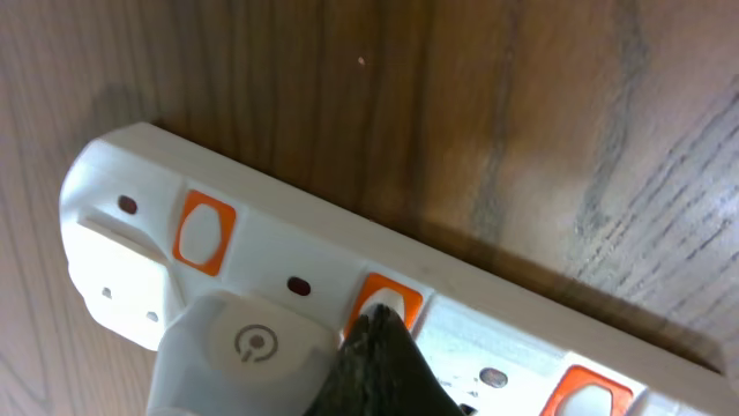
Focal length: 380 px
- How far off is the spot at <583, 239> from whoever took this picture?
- approximately 92 millimeters
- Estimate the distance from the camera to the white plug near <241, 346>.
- approximately 81 millimeters
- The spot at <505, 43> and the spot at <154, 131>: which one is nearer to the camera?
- the spot at <505, 43>
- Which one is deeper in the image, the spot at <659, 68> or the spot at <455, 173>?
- the spot at <455, 173>
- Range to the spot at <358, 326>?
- approximately 86 millimeters
